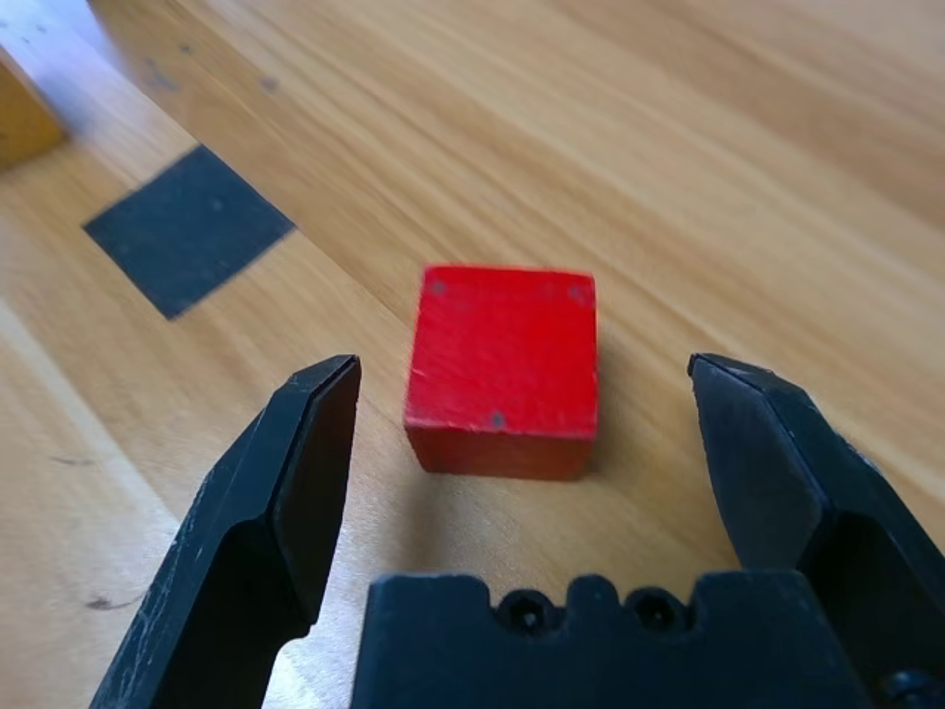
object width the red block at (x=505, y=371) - 3.8 centimetres
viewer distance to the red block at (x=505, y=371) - 11.8 centimetres
